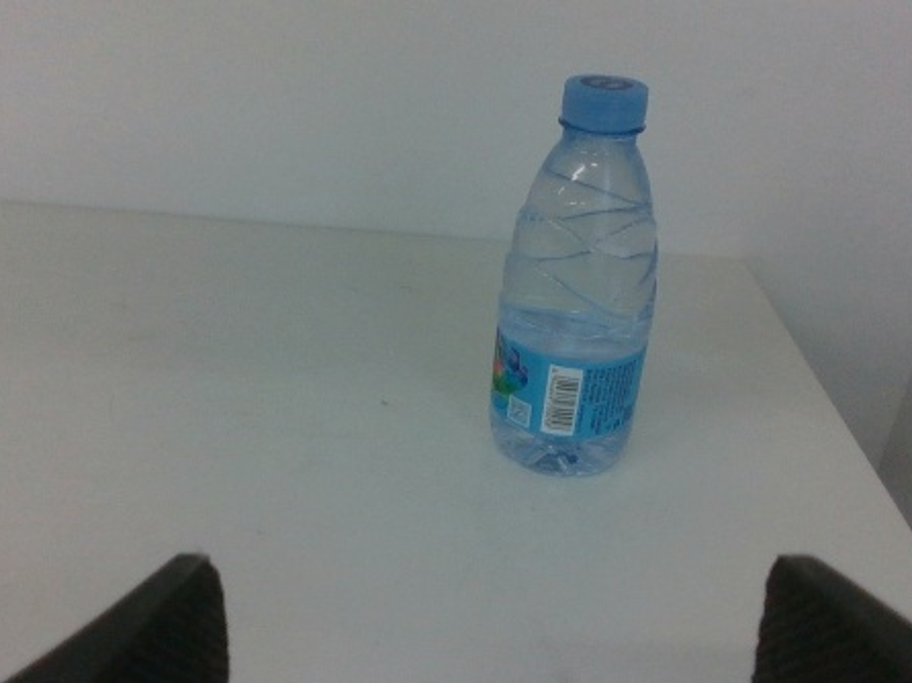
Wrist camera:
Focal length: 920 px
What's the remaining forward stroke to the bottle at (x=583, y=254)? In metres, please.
0.259

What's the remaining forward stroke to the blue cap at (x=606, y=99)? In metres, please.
0.262

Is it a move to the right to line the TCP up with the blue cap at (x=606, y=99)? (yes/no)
yes

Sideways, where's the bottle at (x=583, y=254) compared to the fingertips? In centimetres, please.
right 4.5

